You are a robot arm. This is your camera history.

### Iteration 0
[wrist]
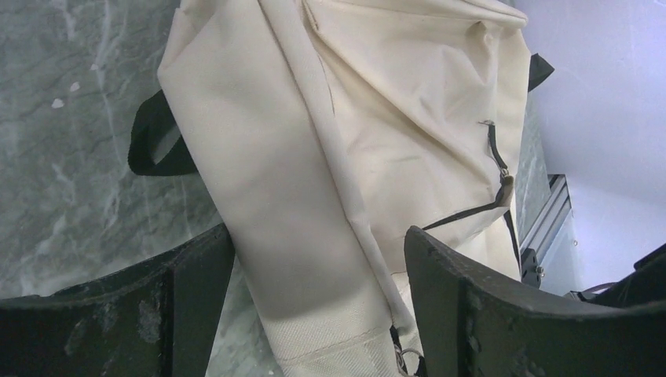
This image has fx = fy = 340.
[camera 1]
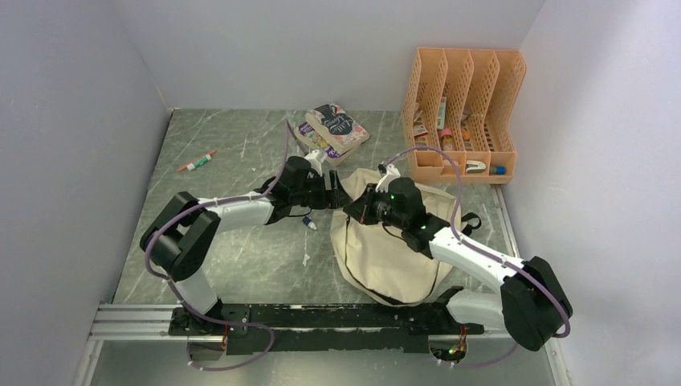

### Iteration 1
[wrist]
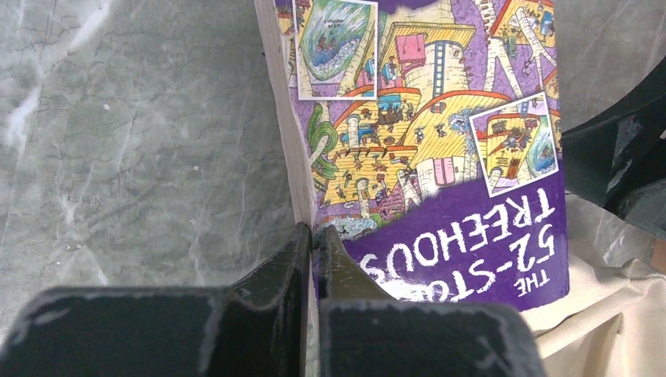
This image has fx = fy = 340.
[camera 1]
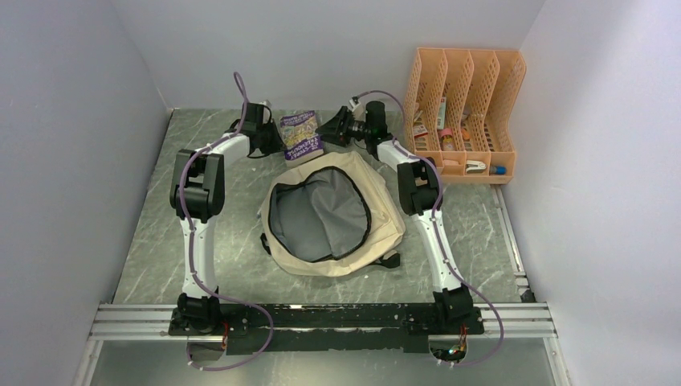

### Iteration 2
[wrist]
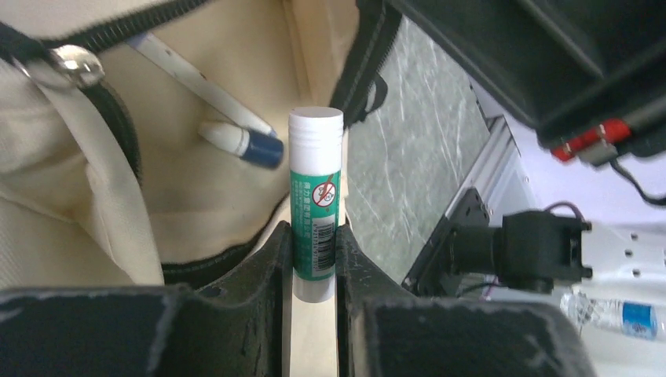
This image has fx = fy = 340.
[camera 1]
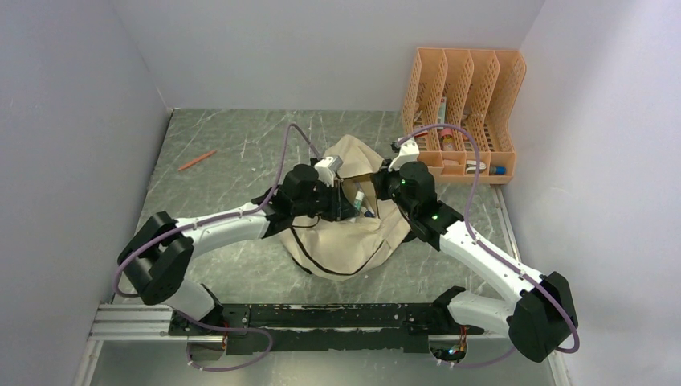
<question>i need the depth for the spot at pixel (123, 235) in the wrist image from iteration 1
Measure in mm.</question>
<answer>129</answer>
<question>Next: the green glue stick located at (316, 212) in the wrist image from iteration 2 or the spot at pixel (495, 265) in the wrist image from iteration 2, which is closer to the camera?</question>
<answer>green glue stick located at (316, 212) in the wrist image from iteration 2</answer>
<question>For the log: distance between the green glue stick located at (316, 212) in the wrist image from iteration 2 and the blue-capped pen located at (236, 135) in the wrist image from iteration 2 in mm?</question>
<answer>109</answer>
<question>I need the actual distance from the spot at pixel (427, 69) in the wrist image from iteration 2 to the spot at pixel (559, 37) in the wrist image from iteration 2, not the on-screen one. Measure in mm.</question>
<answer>400</answer>
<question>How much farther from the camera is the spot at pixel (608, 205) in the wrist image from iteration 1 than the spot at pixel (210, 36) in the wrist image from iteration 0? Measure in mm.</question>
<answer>62</answer>
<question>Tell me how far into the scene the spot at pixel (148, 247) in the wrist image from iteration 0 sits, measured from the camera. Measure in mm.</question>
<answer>179</answer>
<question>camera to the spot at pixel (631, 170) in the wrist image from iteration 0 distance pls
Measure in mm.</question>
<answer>524</answer>
